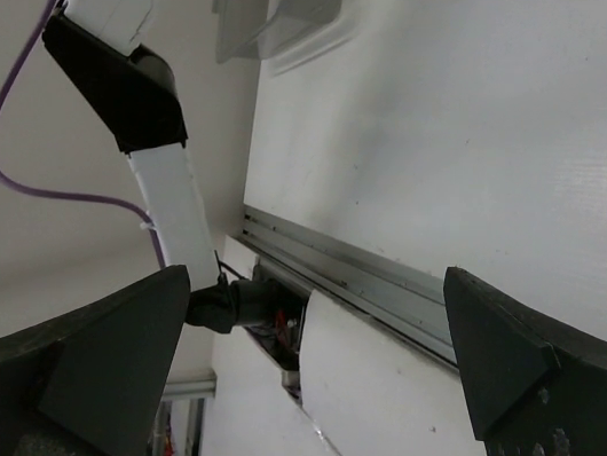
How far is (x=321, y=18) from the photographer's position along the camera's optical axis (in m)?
0.539

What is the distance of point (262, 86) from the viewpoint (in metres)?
0.793

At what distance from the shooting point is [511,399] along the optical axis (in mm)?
91

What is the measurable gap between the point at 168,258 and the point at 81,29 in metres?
0.244

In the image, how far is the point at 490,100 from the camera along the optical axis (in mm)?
314

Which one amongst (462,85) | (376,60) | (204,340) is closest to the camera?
(462,85)

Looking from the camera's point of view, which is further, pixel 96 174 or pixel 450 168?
pixel 96 174

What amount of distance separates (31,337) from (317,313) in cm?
44.7

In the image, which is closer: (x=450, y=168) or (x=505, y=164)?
(x=505, y=164)

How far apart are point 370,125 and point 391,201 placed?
92mm

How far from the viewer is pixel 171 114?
1.275 ft

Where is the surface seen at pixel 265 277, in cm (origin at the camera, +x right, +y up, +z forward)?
(-5.8, -7.6, 69.6)

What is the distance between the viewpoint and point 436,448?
335mm

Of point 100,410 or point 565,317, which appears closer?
point 100,410

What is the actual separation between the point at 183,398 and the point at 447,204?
0.738m

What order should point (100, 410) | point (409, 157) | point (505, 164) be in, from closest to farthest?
point (100, 410)
point (505, 164)
point (409, 157)

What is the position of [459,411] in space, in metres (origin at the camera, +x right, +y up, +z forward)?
(0.112, -0.131, 0.316)

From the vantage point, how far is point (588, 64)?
0.814 feet

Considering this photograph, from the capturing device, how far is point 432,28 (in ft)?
1.246

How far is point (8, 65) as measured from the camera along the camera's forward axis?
71.5 centimetres

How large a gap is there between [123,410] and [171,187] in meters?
0.360

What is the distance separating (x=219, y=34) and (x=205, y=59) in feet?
0.330

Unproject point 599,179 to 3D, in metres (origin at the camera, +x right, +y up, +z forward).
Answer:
(0.165, 0.027, 0.239)
